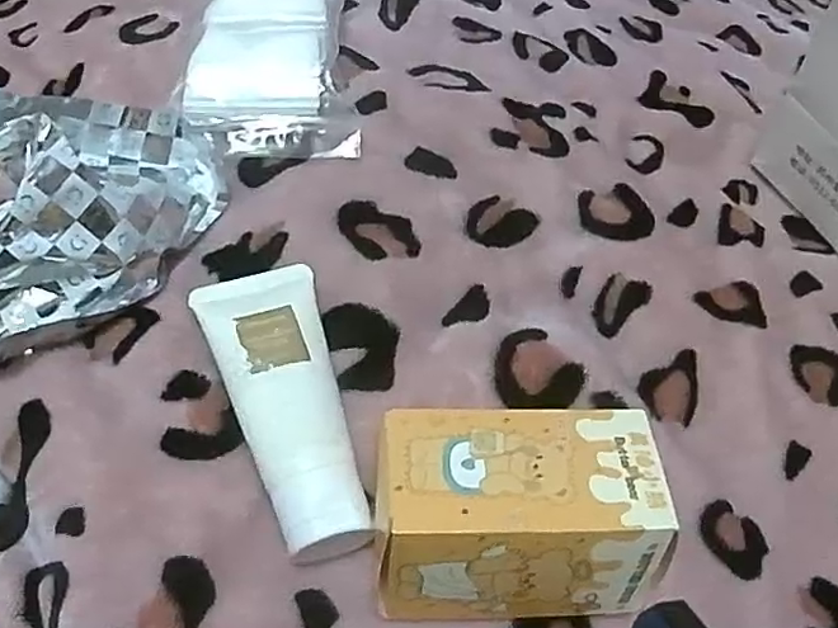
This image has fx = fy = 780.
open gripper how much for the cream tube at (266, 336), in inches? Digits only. 1.3
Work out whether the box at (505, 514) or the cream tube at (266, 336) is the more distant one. cream tube
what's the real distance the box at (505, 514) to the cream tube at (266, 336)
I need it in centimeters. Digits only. 10.7
